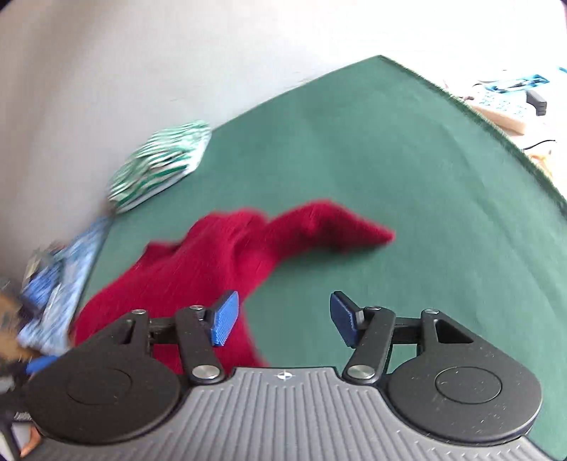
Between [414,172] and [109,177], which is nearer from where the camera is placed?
[414,172]

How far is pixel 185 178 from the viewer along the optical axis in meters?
0.506

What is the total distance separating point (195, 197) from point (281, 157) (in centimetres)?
16.6

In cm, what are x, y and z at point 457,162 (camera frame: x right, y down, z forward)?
(25.2, -10.5, 30.8)

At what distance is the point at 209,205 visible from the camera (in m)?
0.421

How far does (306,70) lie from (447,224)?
46.3cm

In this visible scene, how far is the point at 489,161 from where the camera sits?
28.7cm

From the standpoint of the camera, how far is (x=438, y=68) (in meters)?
0.485

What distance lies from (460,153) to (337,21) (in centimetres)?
38.5

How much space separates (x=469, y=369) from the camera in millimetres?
50

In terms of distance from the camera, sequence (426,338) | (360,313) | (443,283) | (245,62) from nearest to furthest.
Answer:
(426,338) → (360,313) → (443,283) → (245,62)

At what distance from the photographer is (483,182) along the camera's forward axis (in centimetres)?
27.1

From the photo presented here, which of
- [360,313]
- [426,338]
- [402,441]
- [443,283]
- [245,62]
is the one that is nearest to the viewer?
[402,441]

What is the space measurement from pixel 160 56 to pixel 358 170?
1.645 feet

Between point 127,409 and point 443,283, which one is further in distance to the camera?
point 443,283

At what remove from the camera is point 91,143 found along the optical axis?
0.554 meters

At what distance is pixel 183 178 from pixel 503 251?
1.775 ft

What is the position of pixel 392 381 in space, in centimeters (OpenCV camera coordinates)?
(2.7, 3.5, 5.3)

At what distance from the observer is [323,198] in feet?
1.125

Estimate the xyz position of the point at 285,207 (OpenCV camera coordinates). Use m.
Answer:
(0.006, -0.039, 0.356)

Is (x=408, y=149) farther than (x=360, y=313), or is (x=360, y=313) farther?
(x=408, y=149)

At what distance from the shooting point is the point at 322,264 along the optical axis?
27.8cm

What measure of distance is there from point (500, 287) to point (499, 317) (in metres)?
0.031
